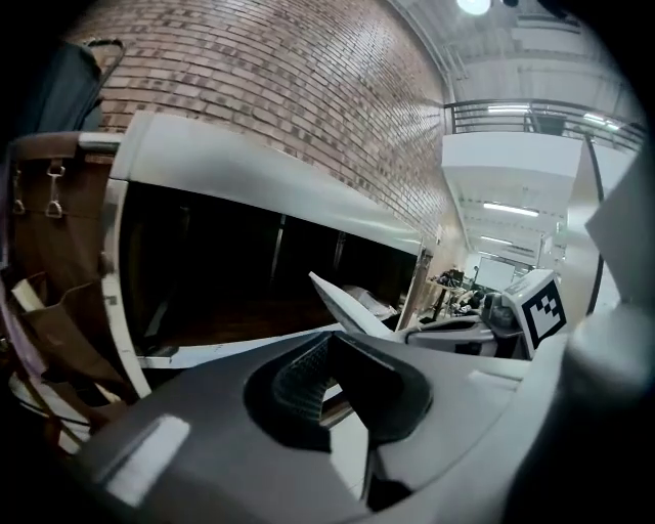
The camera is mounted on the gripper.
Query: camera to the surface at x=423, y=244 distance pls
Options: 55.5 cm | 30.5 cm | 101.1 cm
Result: 55.5 cm
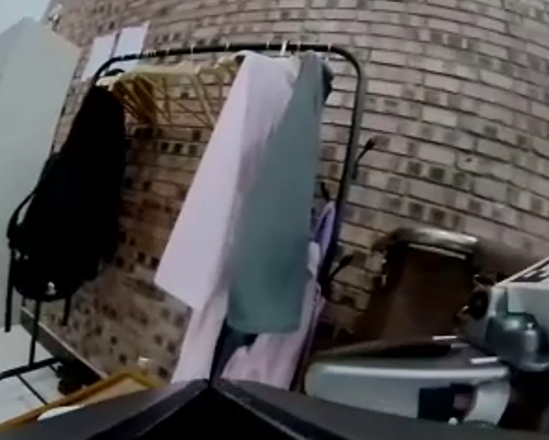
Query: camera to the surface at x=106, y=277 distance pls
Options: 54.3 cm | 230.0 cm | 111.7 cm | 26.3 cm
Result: 111.7 cm
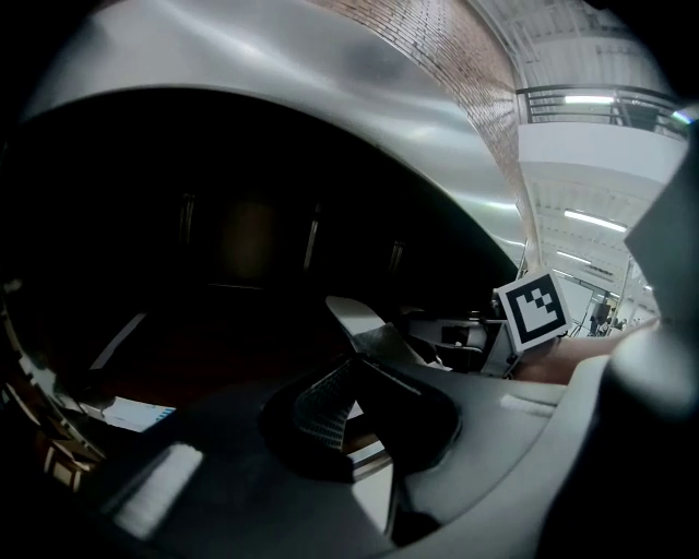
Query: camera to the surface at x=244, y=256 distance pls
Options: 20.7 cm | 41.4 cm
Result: 41.4 cm
